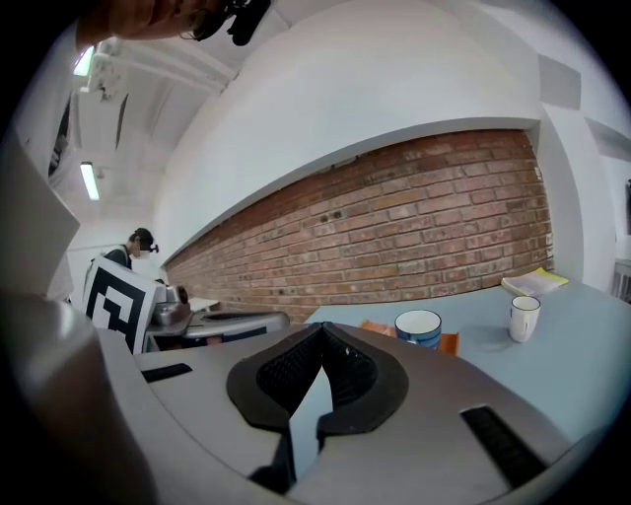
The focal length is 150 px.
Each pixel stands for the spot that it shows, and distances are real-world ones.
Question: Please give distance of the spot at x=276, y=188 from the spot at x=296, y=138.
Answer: 27.2 cm

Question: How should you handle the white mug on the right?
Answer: Grip it gently by its side or handle and keep it upright, since it may be breakable or hold liquid.

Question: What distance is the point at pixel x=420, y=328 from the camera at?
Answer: 18.9 cm

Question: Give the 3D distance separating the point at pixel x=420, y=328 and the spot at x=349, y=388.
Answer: 18.4 cm

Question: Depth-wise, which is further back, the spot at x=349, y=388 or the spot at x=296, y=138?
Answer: the spot at x=296, y=138

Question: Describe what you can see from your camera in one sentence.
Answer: A gripper with dark, ridged fingers faces a pale blue table with a blue-patterned cup on something orange, a white mug and a yellow-edged stack of paper, with a brick wall behind and a person in a cap off to the left.

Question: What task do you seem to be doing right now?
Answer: It looks like you are reaching toward the cups on the table, perhaps to pick one up or move it.

